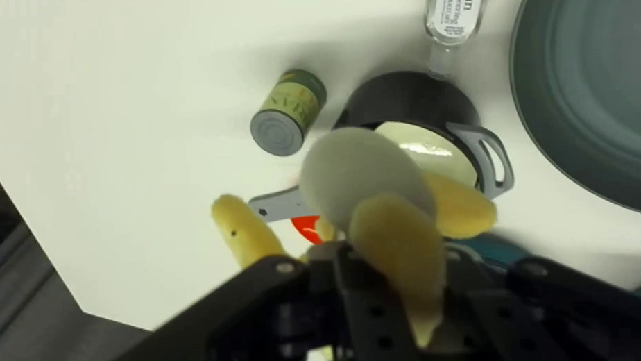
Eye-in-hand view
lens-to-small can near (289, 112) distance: 37.1 cm.
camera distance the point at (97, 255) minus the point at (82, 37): 27.3 cm.
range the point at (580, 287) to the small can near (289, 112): 27.5 cm.
